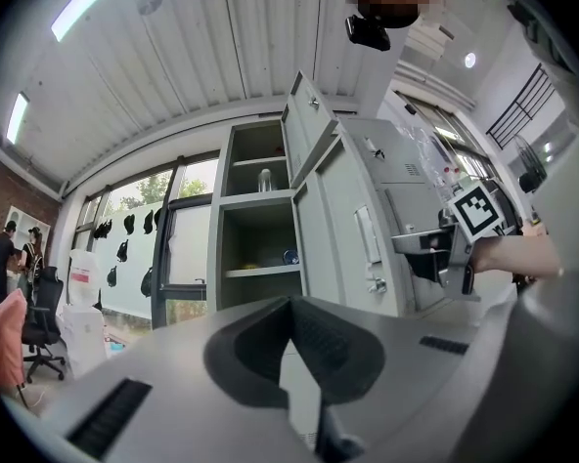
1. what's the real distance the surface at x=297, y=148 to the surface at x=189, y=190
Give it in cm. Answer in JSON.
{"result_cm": 147.1}
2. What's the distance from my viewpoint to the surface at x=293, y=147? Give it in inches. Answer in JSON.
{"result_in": 19.4}
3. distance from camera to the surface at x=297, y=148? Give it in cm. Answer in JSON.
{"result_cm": 45.5}
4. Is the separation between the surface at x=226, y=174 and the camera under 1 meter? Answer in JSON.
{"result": true}
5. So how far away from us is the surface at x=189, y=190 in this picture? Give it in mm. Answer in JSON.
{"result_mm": 1390}
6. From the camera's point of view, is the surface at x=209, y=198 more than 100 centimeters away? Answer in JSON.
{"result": true}
